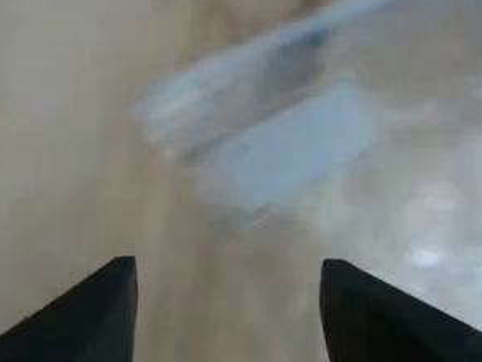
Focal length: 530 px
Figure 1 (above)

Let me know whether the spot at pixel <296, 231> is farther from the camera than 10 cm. Yes.
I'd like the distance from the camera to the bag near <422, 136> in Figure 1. 17 cm.
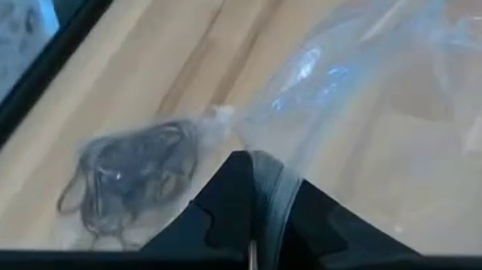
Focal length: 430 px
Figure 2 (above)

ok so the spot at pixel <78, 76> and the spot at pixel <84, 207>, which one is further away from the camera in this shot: The spot at pixel <78, 76>.
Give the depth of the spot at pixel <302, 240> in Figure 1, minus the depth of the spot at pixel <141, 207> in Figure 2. -15 cm.
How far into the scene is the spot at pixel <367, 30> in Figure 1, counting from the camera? 17 cm.
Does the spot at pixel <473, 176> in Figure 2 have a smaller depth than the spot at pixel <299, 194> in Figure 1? No.
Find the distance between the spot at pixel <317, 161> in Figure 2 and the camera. 30 cm.
